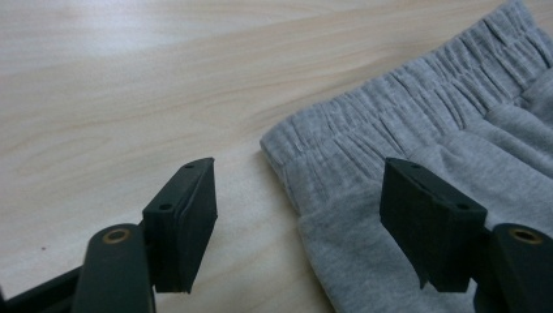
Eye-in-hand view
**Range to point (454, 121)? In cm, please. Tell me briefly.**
It's 17.4 cm away.

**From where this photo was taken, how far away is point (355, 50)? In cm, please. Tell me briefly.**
Estimated at 19.0 cm.

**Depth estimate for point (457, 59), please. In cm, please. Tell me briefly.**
Somewhere near 18.8 cm.

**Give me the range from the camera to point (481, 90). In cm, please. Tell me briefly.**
That's 18.2 cm.

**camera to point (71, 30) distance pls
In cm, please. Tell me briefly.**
Roughly 15.1 cm from the viewpoint.

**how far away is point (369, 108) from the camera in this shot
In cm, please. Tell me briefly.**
Close to 16.4 cm.

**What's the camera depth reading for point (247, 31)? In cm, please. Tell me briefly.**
The camera is 17.7 cm from point (247, 31).

